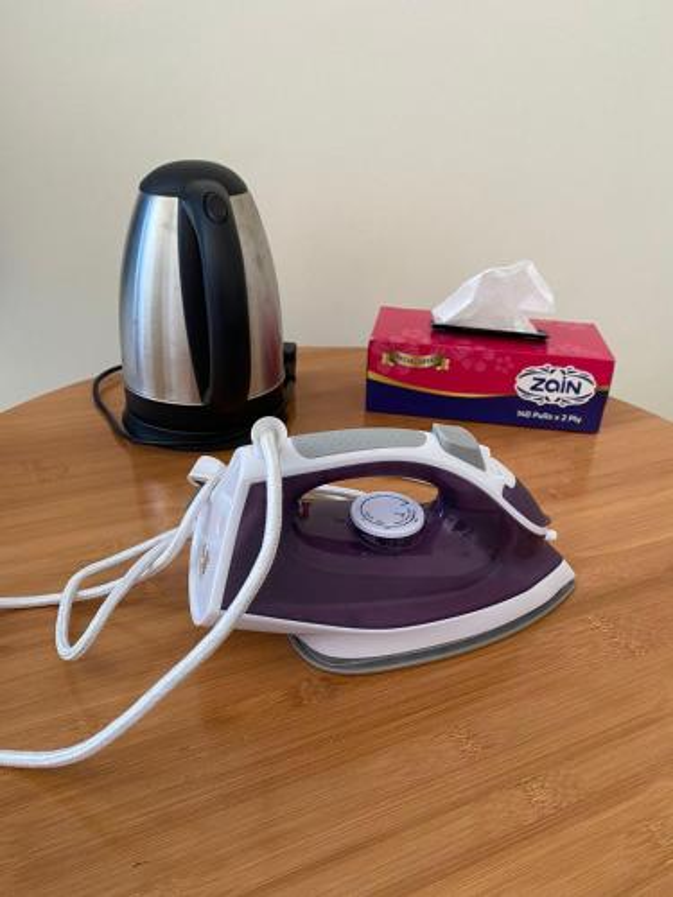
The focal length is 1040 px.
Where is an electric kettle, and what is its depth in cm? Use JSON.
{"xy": [200, 313], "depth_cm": 86.1}
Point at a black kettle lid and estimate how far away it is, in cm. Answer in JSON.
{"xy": [187, 176], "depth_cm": 84.9}
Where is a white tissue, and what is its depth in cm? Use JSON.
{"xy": [498, 300], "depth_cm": 98.8}
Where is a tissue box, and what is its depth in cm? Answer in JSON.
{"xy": [489, 374], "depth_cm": 95.7}
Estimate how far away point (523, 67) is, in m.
1.17
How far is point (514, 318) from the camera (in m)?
0.99
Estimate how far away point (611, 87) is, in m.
1.21
